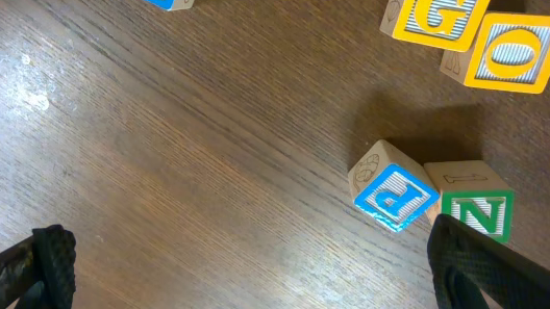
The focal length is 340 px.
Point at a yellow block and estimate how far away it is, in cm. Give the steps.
Pixel: (507, 62)
Edges: (502, 89), (508, 14)
Size in the image = √((508 − 502)² + (89 − 14)²) = 75 px
Actual size ≈ 3.0 cm
Depth = focal length × actual size / size in the image = 340 × 3.0 / 75 = 13.6 cm
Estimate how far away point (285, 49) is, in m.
0.185
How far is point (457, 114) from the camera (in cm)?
17.8
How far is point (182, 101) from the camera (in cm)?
20.7
